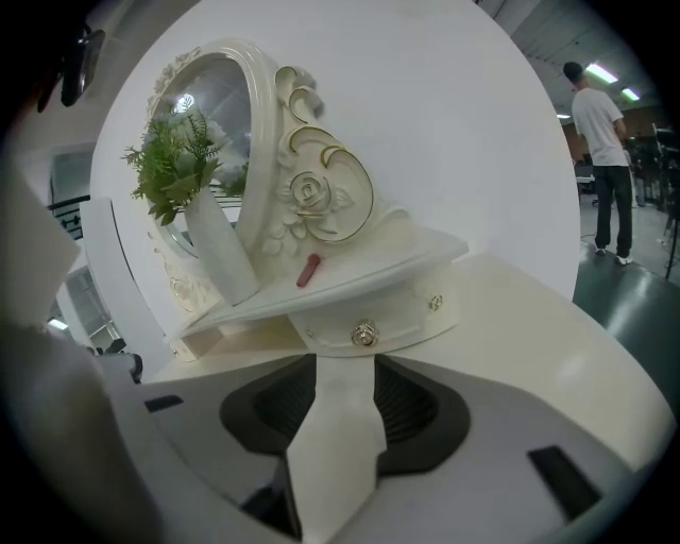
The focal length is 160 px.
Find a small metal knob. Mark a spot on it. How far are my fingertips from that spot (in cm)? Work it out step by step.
Where the fingertips would meet: at (332, 348), depth: about 10.7 cm
Small metal knob: at (364, 337), depth: about 14.0 cm
Forward = object depth - fingertip depth = 14.0 - 10.7 = 3.3 cm
Right of the fingertips: about 2.7 cm
Down from the fingertips: about 0.5 cm
Total distance = sqrt(forward^2 + right^2 + down^2) = sqrt(3.3^2 + 2.7^2 + 0.5^2) = 4.3 cm
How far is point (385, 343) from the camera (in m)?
0.144
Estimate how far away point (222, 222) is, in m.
0.207
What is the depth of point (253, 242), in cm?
25.7
